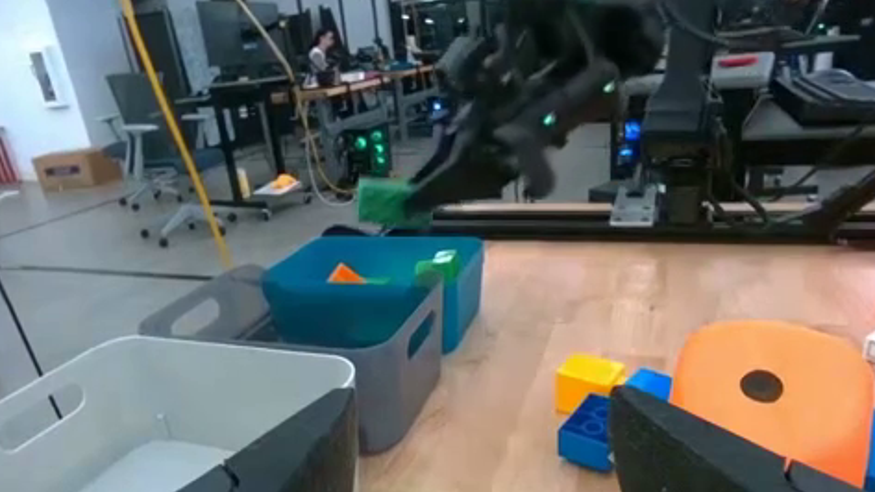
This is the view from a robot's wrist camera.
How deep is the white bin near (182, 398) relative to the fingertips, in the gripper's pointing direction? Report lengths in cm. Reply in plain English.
The white bin lies ahead of the gripper tips, along the gripper axis, by 26.2 centimeters.
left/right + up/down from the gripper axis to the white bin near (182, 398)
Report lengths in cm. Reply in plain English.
In gripper coordinates, pointing the fingers straight at the white bin near (182, 398) calls for a shift of 17.5 centimeters left and 14.5 centimeters down.
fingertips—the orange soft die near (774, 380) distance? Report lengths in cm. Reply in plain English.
The distance separating the orange soft die near (774, 380) from the fingertips is 21.5 centimeters.
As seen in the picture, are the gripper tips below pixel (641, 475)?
No.
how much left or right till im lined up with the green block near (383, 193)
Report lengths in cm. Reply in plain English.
The left-right offset of the green block near (383, 193) with respect to the end effector is 4.4 centimeters left.
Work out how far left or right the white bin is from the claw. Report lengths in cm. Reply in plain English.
The arm's lateral step to align the jaws with the white bin is 17.5 centimeters left.
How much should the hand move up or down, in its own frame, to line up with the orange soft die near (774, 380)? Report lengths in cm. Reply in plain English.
The up/down offset of the orange soft die near (774, 380) from the tool axis, in the gripper frame, is 6.8 centimeters down.
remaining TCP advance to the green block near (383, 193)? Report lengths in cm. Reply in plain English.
The fingertips would draw even with the green block near (383, 193) after a forward move of 39.8 centimeters.
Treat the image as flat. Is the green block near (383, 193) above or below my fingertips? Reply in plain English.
The green block near (383, 193) appears above the fingertips in the image.
